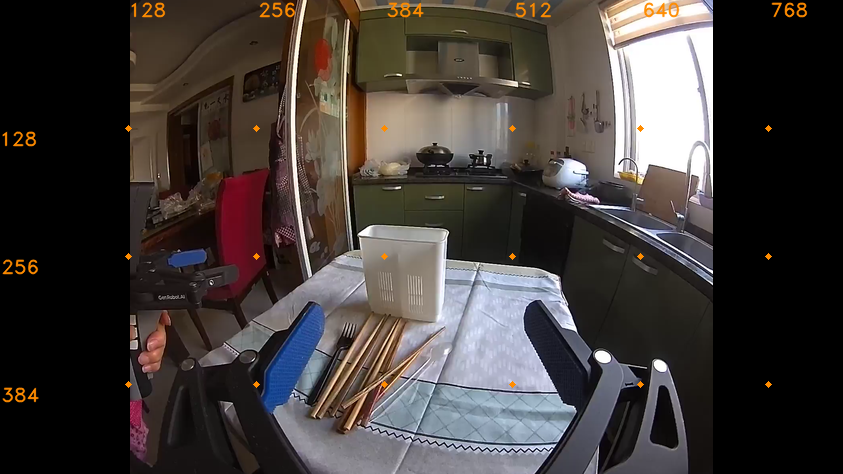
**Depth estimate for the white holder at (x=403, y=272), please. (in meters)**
Close to 0.393 metres.

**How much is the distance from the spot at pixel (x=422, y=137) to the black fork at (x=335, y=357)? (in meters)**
It's about 2.220 metres.

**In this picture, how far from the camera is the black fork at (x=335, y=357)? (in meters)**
About 0.329 metres from the camera.

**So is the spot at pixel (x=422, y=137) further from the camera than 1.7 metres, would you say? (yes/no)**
Yes.

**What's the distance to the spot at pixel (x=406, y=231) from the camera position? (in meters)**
Maybe 0.431 metres.

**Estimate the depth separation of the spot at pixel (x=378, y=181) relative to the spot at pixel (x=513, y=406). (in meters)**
Depth difference is 1.601 metres.

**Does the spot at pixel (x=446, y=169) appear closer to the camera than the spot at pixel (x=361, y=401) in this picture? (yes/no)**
No.

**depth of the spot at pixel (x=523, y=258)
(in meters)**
It's roughly 1.662 metres from the lens.

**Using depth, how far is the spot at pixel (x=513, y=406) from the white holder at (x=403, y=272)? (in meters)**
Close to 0.264 metres.

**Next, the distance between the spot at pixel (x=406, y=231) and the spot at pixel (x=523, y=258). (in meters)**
~1.459 metres

